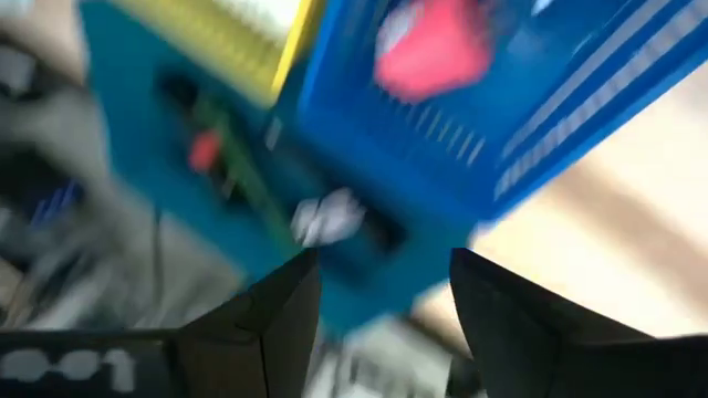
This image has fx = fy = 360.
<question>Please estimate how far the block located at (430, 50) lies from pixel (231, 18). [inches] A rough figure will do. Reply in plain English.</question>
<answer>Somewhere around 4 inches.</answer>
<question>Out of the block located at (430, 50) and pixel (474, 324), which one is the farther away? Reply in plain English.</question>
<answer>The block located at (430, 50) is deeper.</answer>
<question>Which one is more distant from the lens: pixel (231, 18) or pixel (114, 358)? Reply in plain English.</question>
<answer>Pixel (231, 18) is further.</answer>
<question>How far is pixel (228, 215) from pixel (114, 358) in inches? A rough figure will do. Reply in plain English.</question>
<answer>About 13 inches.</answer>
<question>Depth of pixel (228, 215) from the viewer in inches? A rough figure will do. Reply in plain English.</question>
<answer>I'd say 14 inches.</answer>
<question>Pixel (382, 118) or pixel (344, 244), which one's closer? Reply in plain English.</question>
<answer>Pixel (382, 118) is nearer.</answer>
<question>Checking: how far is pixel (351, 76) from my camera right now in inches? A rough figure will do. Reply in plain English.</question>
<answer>Maybe 8 inches.</answer>
